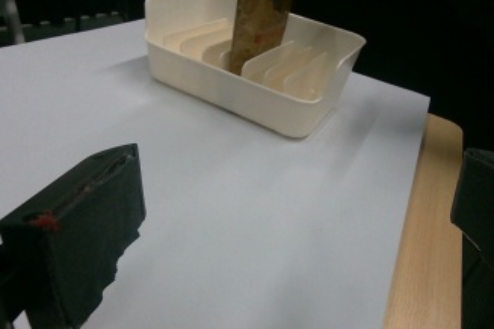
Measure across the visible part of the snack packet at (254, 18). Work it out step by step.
True span ≈ 5.4 cm
Endpoints: (236, 16), (286, 23)
Apparent span = sqrt((286 - 236)^2 + (23 - 16)^2) = 50 px
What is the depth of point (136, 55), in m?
0.45
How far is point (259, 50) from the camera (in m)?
0.35
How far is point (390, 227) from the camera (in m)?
0.27
